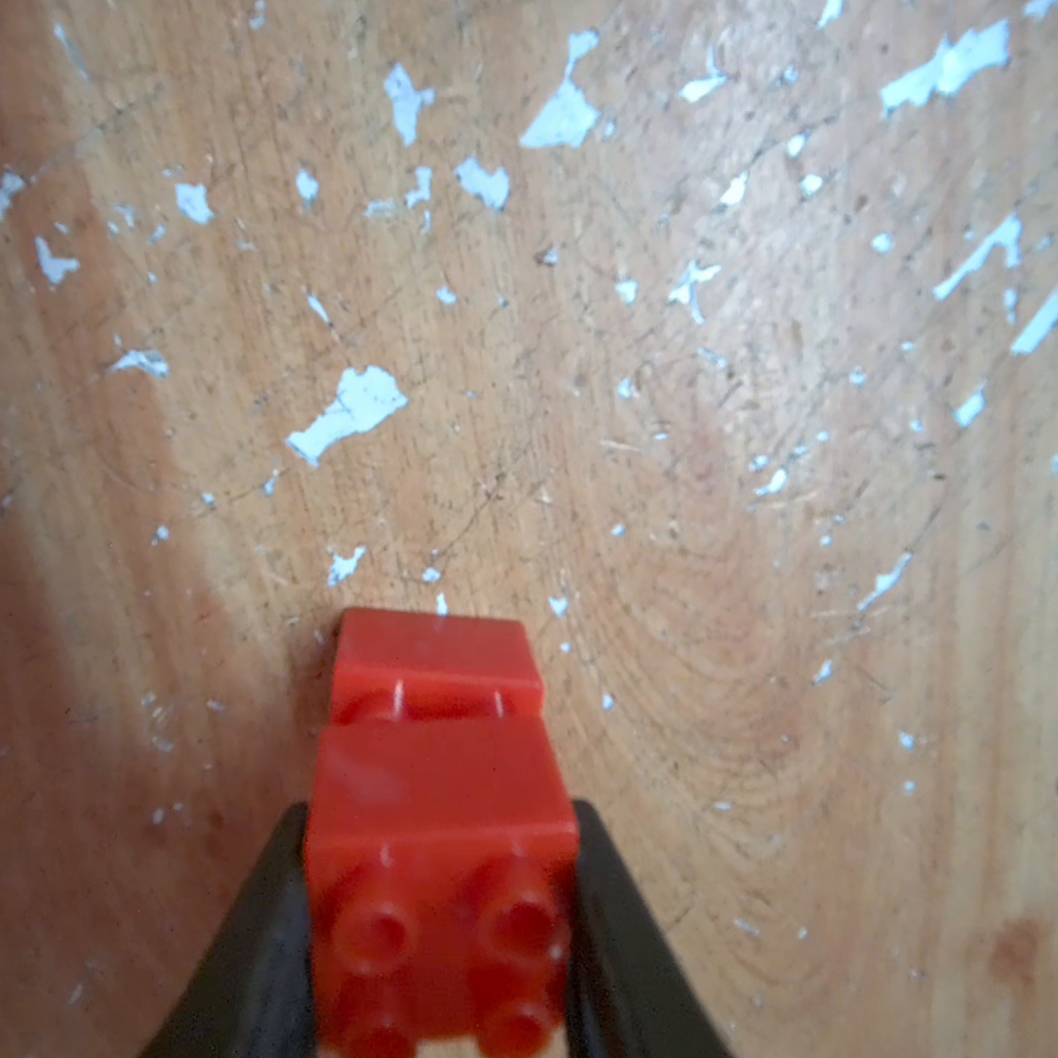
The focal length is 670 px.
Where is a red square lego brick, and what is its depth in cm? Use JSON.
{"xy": [419, 665], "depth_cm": 10.0}
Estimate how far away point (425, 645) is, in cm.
10.6
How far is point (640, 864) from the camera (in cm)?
13.1
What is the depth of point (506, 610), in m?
0.12
